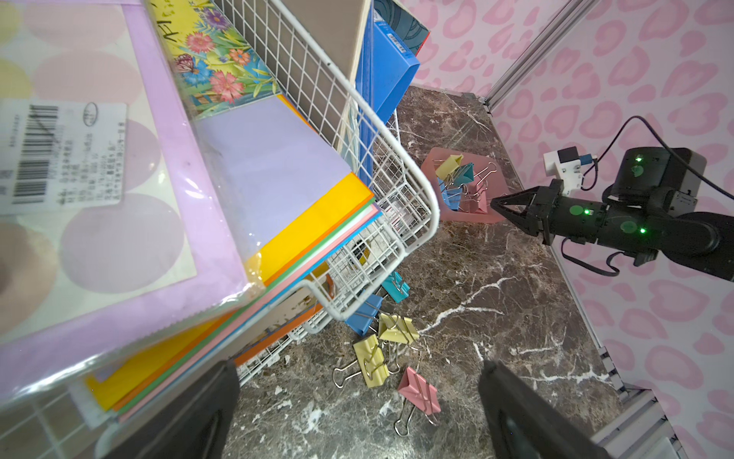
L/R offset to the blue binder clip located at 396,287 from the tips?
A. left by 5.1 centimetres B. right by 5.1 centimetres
B.
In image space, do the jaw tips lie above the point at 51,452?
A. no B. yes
B.
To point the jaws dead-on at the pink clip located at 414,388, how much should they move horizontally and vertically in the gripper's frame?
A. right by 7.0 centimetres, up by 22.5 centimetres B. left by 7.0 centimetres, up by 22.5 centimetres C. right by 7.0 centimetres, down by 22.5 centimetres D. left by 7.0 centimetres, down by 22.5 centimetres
C.
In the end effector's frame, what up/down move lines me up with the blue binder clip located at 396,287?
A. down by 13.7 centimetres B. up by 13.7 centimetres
A.
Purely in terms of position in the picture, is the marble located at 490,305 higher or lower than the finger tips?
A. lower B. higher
B.
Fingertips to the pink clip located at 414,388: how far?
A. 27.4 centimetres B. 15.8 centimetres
A.
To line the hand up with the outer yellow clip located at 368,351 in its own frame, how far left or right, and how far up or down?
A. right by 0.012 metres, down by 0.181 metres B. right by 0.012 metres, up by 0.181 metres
A.
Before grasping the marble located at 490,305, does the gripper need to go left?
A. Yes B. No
B.
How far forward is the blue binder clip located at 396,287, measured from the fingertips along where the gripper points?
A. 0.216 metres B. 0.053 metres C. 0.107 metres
A.
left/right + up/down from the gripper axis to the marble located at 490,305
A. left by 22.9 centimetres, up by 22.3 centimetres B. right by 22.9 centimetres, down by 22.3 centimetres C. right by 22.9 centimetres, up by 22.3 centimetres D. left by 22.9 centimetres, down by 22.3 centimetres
B.
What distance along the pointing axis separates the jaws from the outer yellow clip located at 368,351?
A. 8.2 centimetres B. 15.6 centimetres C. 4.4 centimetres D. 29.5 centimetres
B.
